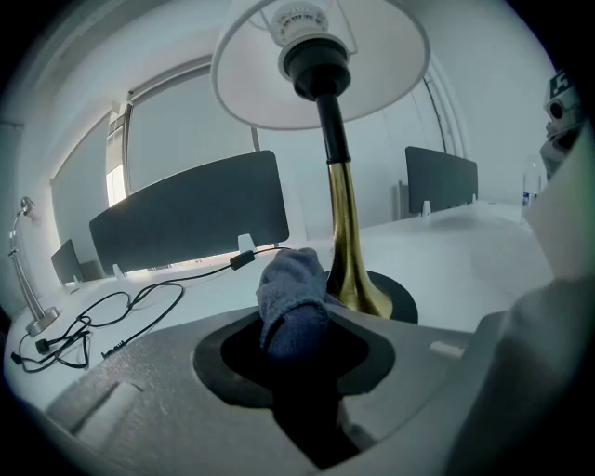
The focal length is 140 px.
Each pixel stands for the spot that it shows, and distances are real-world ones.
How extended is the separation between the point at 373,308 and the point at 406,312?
0.03 metres

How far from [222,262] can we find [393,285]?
37.4 cm

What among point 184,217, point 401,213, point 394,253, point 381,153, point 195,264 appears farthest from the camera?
point 401,213

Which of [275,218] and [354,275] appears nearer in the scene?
[354,275]

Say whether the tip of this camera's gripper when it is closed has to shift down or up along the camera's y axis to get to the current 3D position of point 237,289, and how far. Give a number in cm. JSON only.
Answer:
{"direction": "down", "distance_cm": 3.6}

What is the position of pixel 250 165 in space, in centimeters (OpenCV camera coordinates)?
(-11.3, -17.6, 31.1)

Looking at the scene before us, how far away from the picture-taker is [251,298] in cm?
19.0

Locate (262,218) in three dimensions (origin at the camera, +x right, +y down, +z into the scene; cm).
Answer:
(-8.7, -4.8, 34.9)

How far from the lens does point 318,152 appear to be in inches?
16.98

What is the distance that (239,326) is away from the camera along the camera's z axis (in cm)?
7.2

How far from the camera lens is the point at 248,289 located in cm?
21.4

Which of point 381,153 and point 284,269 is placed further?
point 381,153

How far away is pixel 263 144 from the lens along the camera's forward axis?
369 millimetres

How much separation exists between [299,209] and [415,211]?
42.6 centimetres

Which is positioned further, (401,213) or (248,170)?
(401,213)

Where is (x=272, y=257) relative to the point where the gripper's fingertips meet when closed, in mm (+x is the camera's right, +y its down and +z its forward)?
(-64, -4, 214)

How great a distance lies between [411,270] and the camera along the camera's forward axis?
0.597ft

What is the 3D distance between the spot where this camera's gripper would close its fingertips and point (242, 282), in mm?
170

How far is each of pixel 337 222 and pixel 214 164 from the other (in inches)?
13.64

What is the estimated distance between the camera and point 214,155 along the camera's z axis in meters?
0.51

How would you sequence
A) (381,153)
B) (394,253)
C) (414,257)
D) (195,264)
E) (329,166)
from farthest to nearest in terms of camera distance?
(381,153) > (195,264) > (394,253) > (414,257) > (329,166)

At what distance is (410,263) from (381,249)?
7.5 cm

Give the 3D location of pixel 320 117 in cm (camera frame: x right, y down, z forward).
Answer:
(1.7, -8.7, 8.3)

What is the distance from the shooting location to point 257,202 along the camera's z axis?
0.34m

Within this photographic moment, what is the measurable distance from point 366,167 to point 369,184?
0.216ft

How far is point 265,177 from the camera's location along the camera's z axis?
0.33m

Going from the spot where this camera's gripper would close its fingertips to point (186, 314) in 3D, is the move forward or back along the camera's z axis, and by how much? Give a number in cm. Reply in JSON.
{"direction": "forward", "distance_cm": 5.1}
